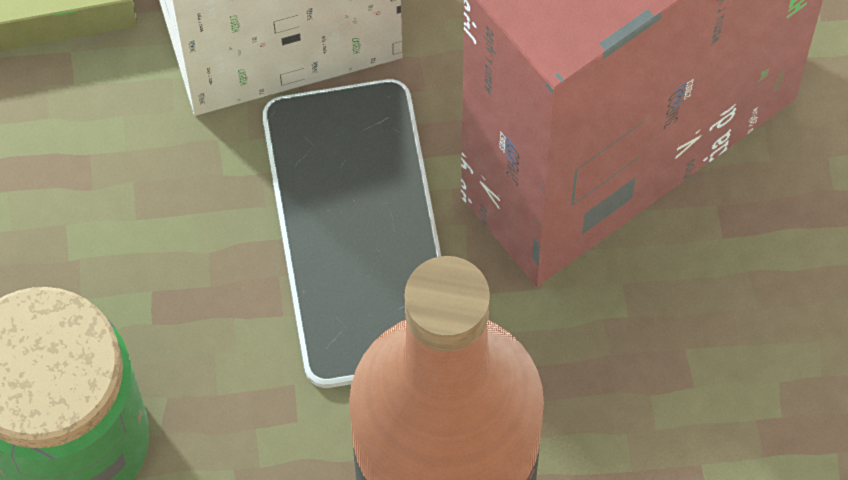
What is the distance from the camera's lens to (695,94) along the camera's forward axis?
124.0 cm

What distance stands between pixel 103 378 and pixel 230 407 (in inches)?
4.69

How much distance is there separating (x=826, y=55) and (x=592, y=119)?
0.23 m

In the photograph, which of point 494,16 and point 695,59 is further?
point 695,59

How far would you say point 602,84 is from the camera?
1.15 m

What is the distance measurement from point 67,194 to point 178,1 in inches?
5.53

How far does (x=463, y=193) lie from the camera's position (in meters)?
1.32

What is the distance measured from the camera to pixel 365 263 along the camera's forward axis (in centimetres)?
131.1

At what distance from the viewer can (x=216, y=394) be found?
1296 millimetres

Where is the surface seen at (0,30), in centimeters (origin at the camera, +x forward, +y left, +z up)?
(134.3, 20.3, 10.0)

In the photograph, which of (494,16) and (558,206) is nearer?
(494,16)

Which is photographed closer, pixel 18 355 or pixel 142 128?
pixel 18 355

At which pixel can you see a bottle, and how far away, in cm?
(446, 388), 103.5 cm

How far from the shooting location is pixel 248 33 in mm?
1287

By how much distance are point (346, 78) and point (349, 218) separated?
0.254 ft

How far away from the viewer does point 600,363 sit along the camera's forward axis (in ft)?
4.27

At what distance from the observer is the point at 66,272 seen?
1.32 m

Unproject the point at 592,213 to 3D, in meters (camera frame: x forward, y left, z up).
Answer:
(1.280, -0.077, 0.012)
